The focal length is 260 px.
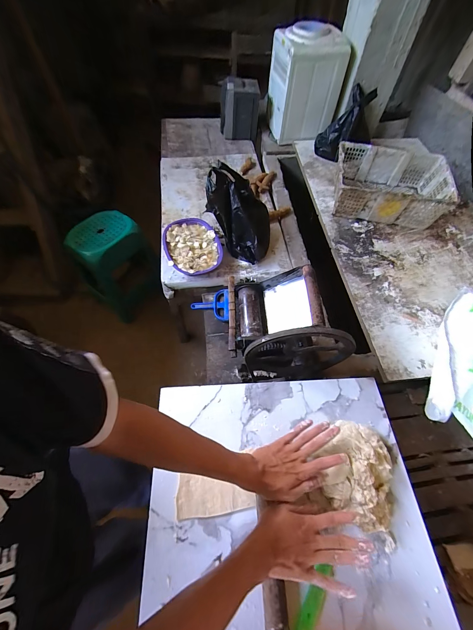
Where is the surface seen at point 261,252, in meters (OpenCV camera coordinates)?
(0.104, -0.258, 1.083)

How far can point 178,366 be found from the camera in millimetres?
1498

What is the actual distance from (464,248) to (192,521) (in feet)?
4.666

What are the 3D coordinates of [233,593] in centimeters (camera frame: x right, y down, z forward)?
(-0.3, 35.9, 33.6)

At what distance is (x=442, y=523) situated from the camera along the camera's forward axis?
0.778 m

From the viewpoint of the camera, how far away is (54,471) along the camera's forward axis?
1.108 ft

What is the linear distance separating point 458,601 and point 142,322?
62.47 inches

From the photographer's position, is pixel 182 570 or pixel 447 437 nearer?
pixel 182 570

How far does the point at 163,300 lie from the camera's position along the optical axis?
1.524 meters

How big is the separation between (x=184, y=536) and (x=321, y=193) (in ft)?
4.628

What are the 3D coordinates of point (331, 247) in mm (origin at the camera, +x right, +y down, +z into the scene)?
(407, -291, 1114)

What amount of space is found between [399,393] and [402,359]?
7.34 inches

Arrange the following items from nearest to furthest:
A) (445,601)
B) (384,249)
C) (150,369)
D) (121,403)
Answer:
(121,403)
(445,601)
(384,249)
(150,369)

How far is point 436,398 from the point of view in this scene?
75.9 centimetres

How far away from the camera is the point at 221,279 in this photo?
1.055 m

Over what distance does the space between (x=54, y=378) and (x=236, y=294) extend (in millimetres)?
530

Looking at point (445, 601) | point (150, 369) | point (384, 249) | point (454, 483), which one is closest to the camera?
point (445, 601)

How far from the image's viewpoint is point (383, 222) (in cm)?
118.0

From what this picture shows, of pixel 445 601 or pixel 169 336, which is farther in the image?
pixel 169 336

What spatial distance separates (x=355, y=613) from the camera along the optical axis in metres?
0.414

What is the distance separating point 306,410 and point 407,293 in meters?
0.723

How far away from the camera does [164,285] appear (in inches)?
41.12

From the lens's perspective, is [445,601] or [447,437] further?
[447,437]
